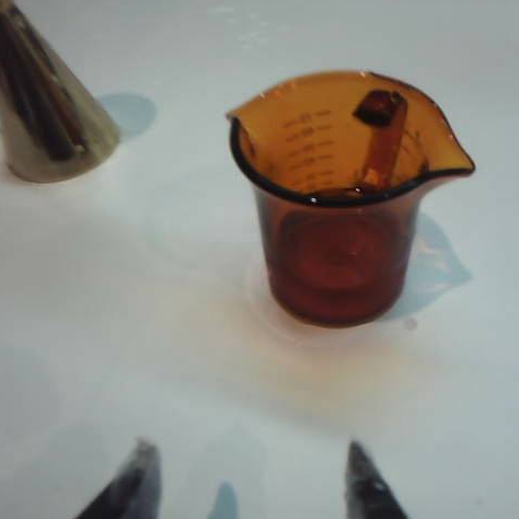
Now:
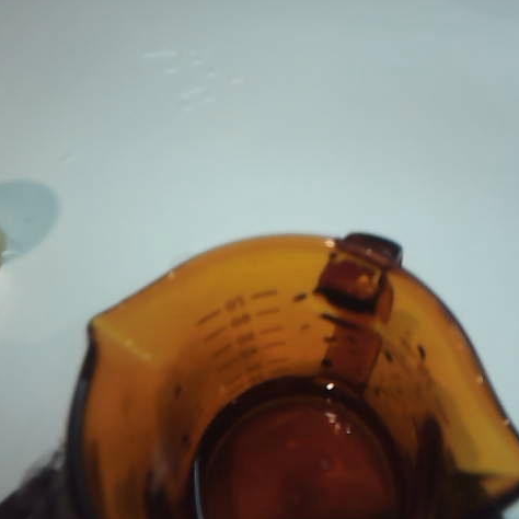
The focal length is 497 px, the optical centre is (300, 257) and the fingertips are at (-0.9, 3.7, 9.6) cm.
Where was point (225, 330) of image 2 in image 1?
[297, 136]
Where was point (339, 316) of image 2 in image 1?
[369, 132]
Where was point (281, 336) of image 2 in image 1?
[331, 150]
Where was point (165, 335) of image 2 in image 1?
[264, 127]
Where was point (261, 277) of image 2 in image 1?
[322, 99]
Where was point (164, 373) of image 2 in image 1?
[261, 152]
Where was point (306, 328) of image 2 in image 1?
[347, 144]
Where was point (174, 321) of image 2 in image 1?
[269, 119]
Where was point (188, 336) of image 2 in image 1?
[277, 134]
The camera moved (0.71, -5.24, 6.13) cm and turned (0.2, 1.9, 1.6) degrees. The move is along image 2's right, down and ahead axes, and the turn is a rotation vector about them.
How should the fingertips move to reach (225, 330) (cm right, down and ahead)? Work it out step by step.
Same point in image 1: (297, 136)
Lens distortion: small
Without the rotation = (297, 136) rotated by (-0.2, -1.9, -1.6) degrees = (277, 138)
Disparity in y = 138 - 330 = -192 px
Pixels from centre = 138 - 257 = -119 px
Depth = (focal length * move down - pixels from centre * move ahead) / disparity = (497 * (-5.24) - (-119) * 6.13) / (-192) = (-2604.28 - (-729.47)) / (-192) = -1874.81 / (-192) = 9.8 cm
Right of the camera = (x - centre x) * depth / focal length = (225 - 300) * 9.8 / 497 = -1.5 cm
Down from the camera = (y - centre y) * depth / focal length = (330 - 257) * 9.8 / 497 = 1.4 cm
From the fingertips = (right, down, depth) - fingertips = (-1.5, 1.4, 9.8) - (-0.9, 3.7, 9.6) = (-0.6, -2.3, 0.2) cm
Would the fingertips close on that exact spot? no
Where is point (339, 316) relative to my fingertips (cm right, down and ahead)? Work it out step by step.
Same point in image 1: (369, 132)
Lens distortion: small
Without the rotation = (369, 132) rotated by (-0.2, -1.9, -1.6) degrees = (349, 133)
Disparity in y = 133 - 316 = -183 px
Pixels from centre = 133 - 257 = -124 px
Depth = (focal length * move down - pixels from centre * move ahead) / disparity = (497 * (-5.24) - (-124) * 6.13) / (-183) = (-2604.28 - (-760.12)) / (-183) = -1844.16 / (-183) = 10.1 cm
Right of the camera = (x - centre x) * depth / focal length = (339 - 300) * 10.1 / 497 = 0.8 cm
Down from the camera = (y - centre y) * depth / focal length = (316 - 257) * 10.1 / 497 = 1.2 cm
From the fingertips = (right, down, depth) - fingertips = (0.8, 1.2, 10.1) - (-0.9, 3.7, 9.6) = (1.7, -2.5, 0.5) cm
Would the fingertips close on that exact spot? no
